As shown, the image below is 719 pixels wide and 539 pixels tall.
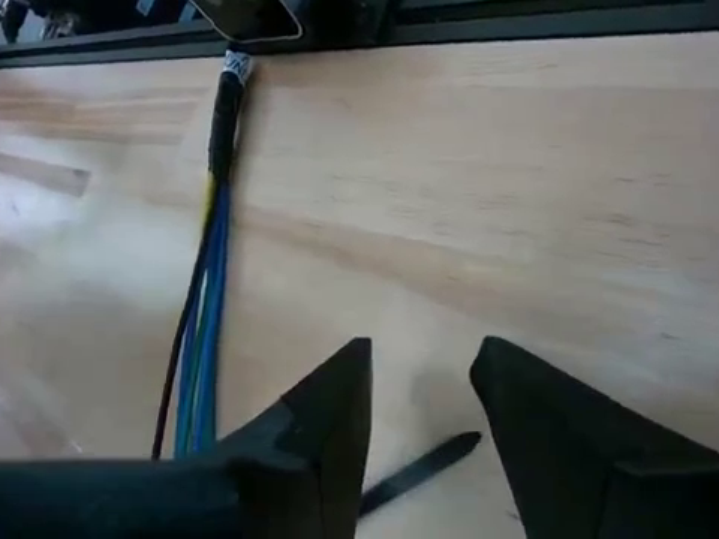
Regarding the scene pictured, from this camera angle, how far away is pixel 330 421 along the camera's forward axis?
68 millimetres

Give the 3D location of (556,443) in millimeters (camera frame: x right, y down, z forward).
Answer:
(29, 26, 69)

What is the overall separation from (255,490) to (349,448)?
0.134 ft

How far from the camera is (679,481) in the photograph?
0.146 feet

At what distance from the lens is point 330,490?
6.3 cm

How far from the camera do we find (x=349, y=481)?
76mm

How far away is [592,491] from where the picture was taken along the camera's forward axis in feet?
0.197

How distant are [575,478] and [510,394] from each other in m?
0.023

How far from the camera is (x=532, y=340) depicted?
0.117 meters

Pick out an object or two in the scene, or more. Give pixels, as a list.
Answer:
- cables (202, 313)
- thin black strip (418, 464)

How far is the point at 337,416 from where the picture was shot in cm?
7.0

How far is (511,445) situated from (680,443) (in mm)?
32

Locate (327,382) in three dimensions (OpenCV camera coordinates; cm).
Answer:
(-0.5, 1.9, 8.2)

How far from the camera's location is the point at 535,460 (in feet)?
0.251
